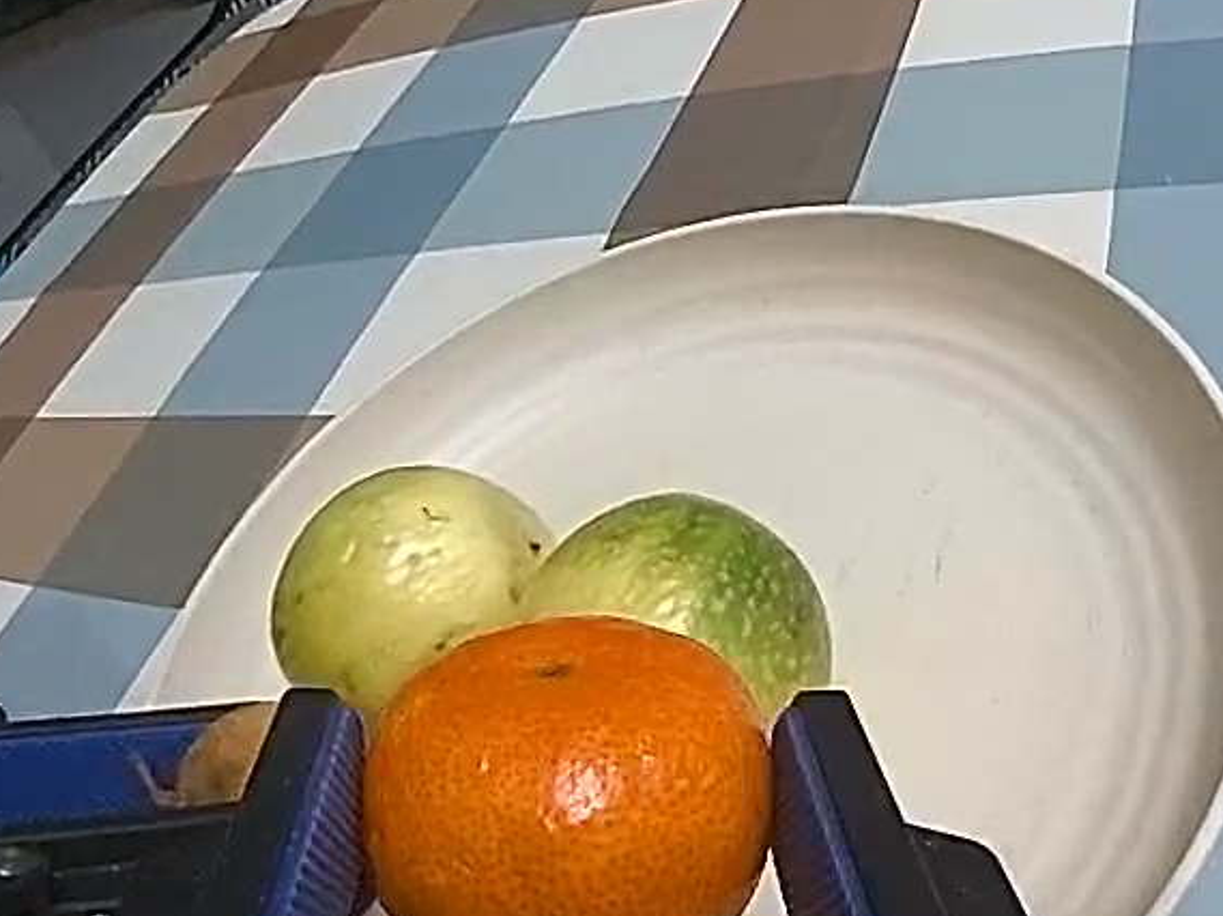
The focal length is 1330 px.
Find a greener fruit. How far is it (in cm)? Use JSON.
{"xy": [686, 564], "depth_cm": 17.9}
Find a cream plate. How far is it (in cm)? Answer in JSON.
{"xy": [1019, 495], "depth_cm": 21.6}
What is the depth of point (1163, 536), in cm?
19.3
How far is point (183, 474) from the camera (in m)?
0.346
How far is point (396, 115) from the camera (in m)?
0.456
